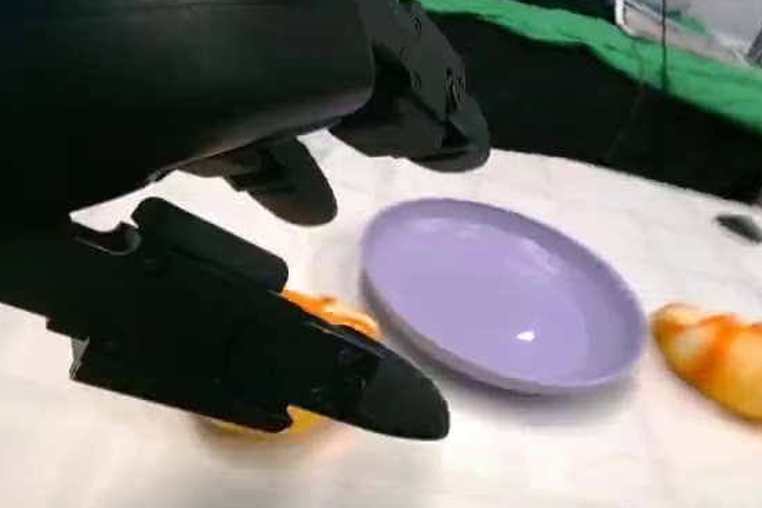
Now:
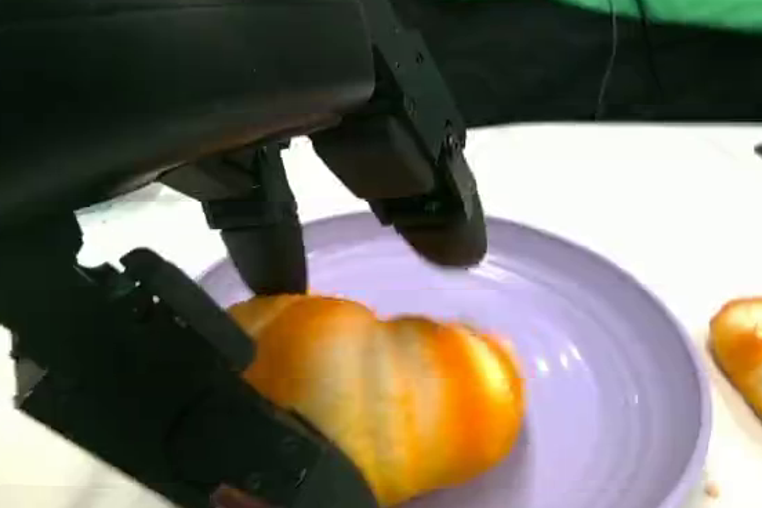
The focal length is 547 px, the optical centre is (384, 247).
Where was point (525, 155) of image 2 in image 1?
[556, 182]
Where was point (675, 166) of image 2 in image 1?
[658, 215]
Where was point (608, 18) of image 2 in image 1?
[635, 84]
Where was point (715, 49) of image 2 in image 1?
[710, 129]
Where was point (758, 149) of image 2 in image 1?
[718, 218]
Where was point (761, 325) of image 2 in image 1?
[680, 317]
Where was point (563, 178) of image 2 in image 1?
[581, 206]
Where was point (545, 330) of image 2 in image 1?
[562, 297]
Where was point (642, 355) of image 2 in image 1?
[615, 320]
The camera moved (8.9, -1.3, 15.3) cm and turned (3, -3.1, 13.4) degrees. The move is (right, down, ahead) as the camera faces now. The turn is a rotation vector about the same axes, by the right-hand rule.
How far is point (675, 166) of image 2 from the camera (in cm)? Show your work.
In image 1: (658, 215)
Lens distortion: small
With the camera's turn undone = (658, 215) rotated by (-3, 3.1, -13.4) degrees = (682, 175)
Disparity in y = 175 − 166 = 9 px, too small to triangulate
Estimated depth ≈ 40.0 cm
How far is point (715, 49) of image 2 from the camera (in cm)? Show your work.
In image 1: (710, 129)
Lens distortion: small
With the camera's turn undone = (710, 129) rotated by (-3, 3.1, -13.4) degrees = (712, 78)
Disparity in y = 78 − 49 = 29 px
Pixels from centre = 78 − 247 = -169 px
Depth = (focal length × move down − pixels from centre × move ahead) ÷ disparity = (547 × (-1.3) − (-169) × 15.3) ÷ 29 = (-711.1 − (-2585.7)) ÷ 29 = 1874.6 ÷ 29 = 64.6 cm
